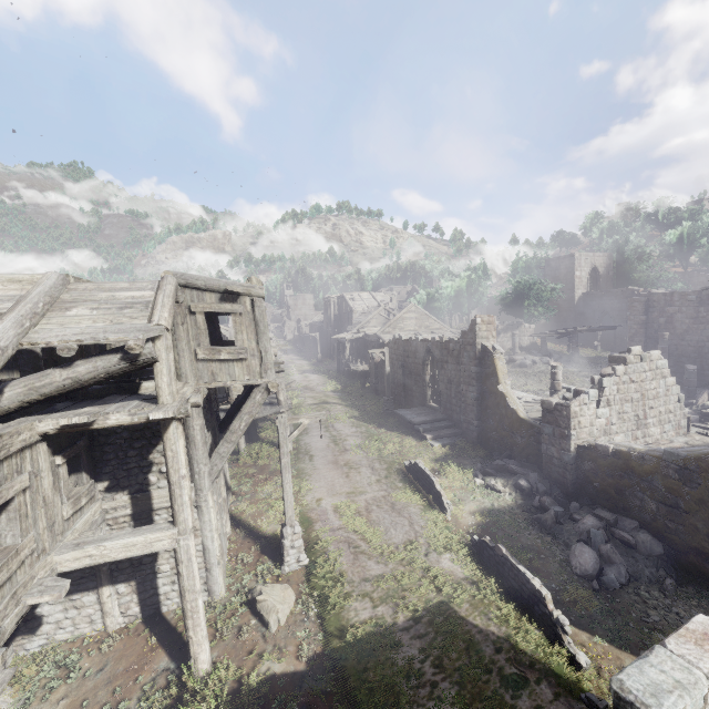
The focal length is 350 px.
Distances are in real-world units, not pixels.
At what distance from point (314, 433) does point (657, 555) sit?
15.9 m

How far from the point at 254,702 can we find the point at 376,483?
8.56 meters

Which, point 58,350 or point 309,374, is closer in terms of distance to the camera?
point 58,350

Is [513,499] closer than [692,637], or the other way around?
[692,637]

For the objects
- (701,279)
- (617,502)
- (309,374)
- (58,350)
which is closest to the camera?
(58,350)

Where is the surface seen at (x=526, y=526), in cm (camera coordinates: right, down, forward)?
(609, 609, 1254)

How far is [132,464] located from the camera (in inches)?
370

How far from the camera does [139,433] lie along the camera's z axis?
940 cm

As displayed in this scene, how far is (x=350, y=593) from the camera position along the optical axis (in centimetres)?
991

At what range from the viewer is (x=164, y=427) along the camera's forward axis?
7.56 metres

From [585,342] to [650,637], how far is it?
127 ft

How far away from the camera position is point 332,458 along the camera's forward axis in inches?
709

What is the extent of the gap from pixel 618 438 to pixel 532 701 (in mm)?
10991

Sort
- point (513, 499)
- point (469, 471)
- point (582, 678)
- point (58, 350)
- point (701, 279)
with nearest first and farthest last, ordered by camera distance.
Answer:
point (58, 350), point (582, 678), point (513, 499), point (469, 471), point (701, 279)

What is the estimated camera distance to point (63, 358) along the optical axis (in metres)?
8.68

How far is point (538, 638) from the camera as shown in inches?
334

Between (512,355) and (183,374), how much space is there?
32003mm

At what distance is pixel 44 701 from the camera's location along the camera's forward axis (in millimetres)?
7980

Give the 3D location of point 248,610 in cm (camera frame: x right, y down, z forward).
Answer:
(-292, 707, 977)

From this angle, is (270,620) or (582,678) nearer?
(582,678)

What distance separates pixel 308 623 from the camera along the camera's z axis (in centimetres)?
934

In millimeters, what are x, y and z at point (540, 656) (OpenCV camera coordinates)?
(4237, 6892, 8094)

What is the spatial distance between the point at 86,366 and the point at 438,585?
10345 millimetres
